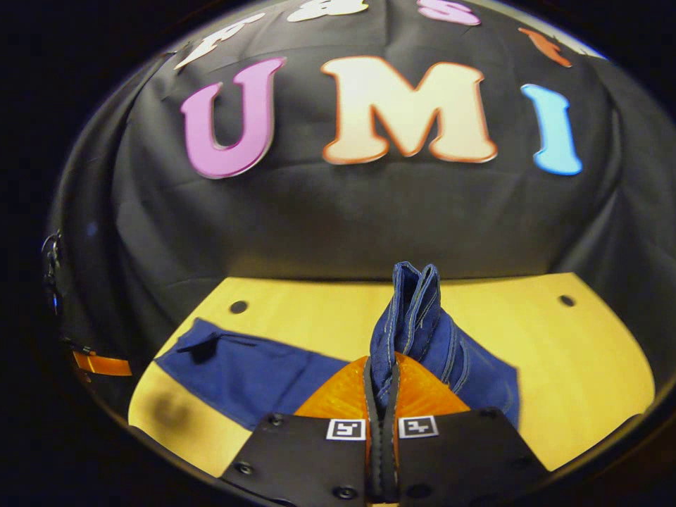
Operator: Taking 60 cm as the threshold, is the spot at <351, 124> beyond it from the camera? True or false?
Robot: False
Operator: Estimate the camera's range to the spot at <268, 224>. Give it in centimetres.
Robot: 50.2 cm
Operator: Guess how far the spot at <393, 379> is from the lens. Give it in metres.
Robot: 0.096 m
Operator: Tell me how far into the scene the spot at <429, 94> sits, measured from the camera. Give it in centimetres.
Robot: 30.5 cm
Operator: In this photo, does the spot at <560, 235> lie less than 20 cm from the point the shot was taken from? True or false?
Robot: False
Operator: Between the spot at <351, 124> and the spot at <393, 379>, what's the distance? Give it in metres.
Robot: 0.443 m
